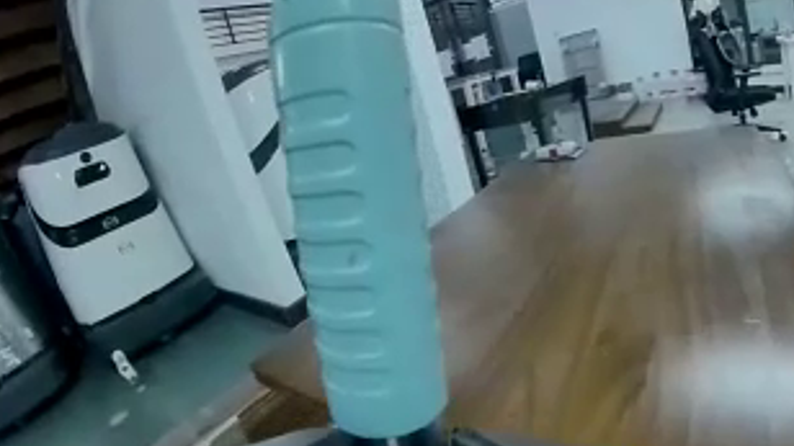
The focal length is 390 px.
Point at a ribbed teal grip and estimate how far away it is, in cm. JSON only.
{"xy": [354, 189], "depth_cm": 7.5}
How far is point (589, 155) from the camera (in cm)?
89.0
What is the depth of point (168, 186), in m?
1.724
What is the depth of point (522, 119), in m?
2.015
